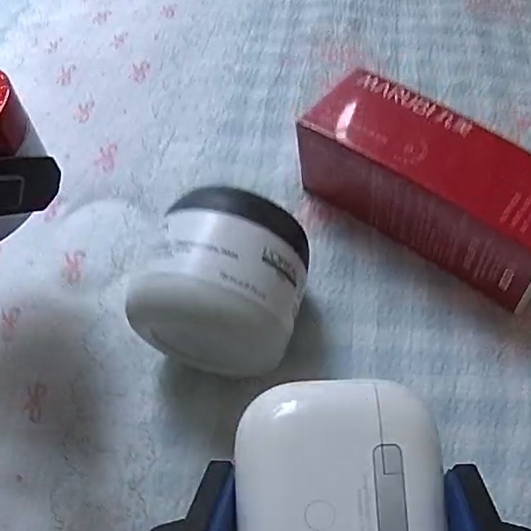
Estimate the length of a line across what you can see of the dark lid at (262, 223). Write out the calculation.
True size ≈ 4.3 cm
Opposite edges: (186, 192), (308, 242)
Apparent size = √((308 − 186)² + (242 − 192)²) = 132 px
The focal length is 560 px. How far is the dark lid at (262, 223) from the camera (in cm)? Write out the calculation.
Distance = focal length × true size / apparent size = 560 × 4.3 / 132 = 18.2 cm
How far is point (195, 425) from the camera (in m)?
0.187
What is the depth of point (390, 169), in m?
0.184
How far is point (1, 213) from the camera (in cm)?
13.3
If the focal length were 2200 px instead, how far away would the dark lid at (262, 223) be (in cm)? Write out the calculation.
Distance = focal length × true size / apparent size = 2200 × 4.3 / 132 = 71.7 cm
